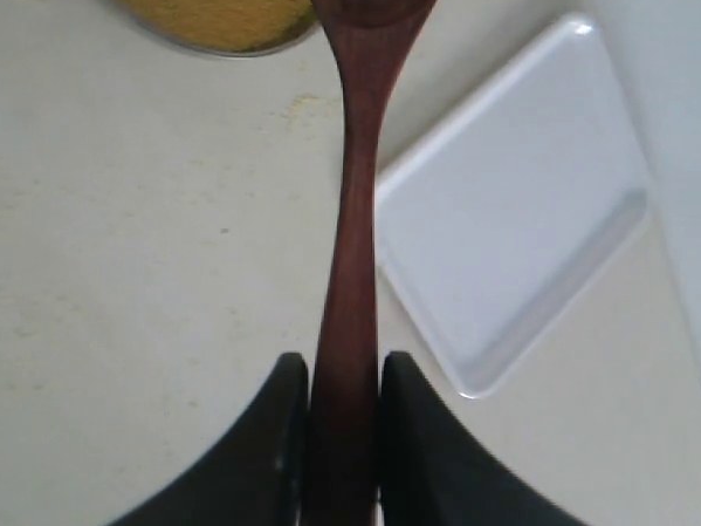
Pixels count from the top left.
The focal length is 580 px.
> the depth at the spot at [215, 376]?
34.3 centimeters
> From the camera's point of view, is the spot at [8, 161] more than 20 centimeters away?
yep
> Tell me the distance from the camera to the spot at [387, 513].
10.1 centimeters
> Of the spot at [59, 465] and the spot at [372, 74], is the latter farther from the camera?
nope
> Can you tell me whether the spot at [94, 288] or the spot at [404, 323] is closer to the camera?
the spot at [94, 288]
> Now find how far the spot at [372, 74] is from the spot at [8, 161].
22.3 centimeters
> Length of the straight line joining the spot at [387, 513] and the spot at [59, 465]?
26.8 centimeters
